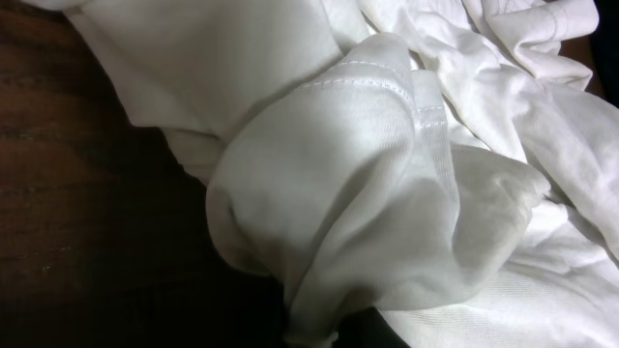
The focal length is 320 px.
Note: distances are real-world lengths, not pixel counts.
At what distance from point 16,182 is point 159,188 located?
33mm

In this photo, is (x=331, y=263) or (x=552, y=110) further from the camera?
(x=552, y=110)

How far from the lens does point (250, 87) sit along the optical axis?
8.6 cm

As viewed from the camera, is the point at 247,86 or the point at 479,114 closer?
the point at 247,86

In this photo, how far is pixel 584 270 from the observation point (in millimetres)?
164

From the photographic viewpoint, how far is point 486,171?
0.125m

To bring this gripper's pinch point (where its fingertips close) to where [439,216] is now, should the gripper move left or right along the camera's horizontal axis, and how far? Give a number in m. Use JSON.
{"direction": "right", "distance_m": 0.038}

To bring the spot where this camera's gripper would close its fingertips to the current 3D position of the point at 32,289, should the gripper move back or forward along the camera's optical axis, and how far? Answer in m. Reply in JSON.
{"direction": "back", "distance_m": 0.020}

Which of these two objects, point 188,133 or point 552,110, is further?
point 552,110

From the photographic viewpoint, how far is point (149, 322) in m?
0.084

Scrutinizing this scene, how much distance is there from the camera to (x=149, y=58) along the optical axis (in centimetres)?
8.8

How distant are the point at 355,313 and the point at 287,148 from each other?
42 mm

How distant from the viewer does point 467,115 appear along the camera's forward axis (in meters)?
0.155

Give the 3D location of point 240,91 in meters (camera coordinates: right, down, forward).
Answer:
(-0.020, -0.023, 0.086)

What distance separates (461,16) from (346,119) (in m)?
0.149

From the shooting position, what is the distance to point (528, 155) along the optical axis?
0.167 meters

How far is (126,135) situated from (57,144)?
17 mm

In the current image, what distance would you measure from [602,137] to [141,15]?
21.4 centimetres

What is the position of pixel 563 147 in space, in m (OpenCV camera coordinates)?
(0.129, -0.014, 0.159)

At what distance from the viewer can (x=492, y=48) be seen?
0.176m

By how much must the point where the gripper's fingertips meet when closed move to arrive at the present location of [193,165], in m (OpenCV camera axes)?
(-0.035, -0.036, 0.000)

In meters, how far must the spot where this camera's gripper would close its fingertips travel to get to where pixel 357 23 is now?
0.101

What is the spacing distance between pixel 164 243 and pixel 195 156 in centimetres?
2.7

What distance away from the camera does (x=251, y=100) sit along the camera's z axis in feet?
0.282

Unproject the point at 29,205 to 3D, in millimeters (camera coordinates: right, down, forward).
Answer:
(-73, 8, 80)
